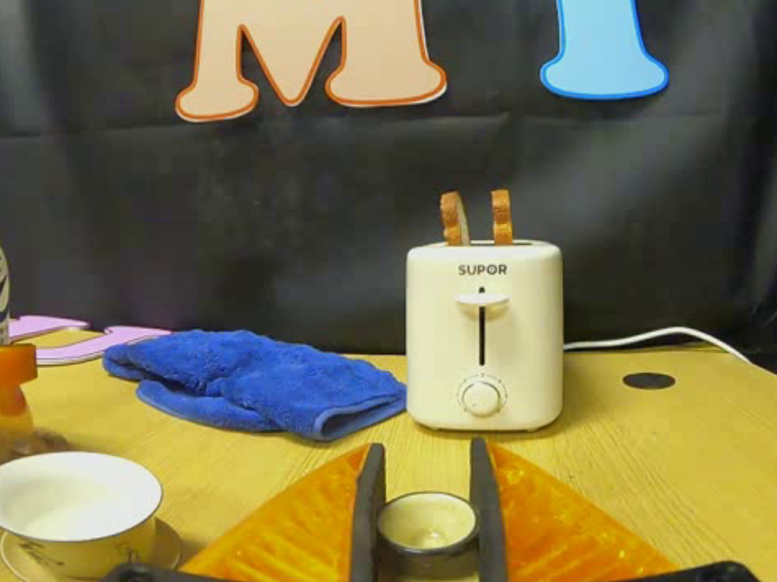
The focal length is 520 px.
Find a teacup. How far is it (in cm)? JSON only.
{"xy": [74, 501], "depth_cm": 15.1}
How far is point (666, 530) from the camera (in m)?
0.218
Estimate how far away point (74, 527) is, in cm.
13.1
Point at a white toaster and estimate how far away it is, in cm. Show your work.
Location: (480, 285)
Opposite edges: (408, 335), (561, 335)
Size in pixels = 561 - 408 = 153 px
Real size ≈ 12.1 cm
Depth = focal length × real size / size in pixels = 520 × 12.1 / 153 = 41.1 cm
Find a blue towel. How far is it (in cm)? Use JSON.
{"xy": [226, 378], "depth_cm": 45.3}
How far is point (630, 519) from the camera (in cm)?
23.7
